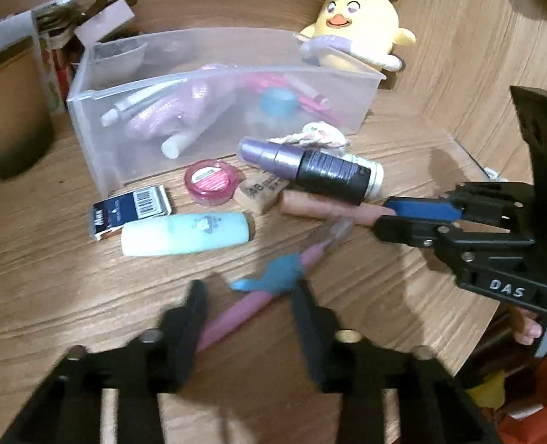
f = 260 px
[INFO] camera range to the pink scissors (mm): pink scissors not found
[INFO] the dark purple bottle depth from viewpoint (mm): 155
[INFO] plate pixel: plate not visible
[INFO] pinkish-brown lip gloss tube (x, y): (318,207)
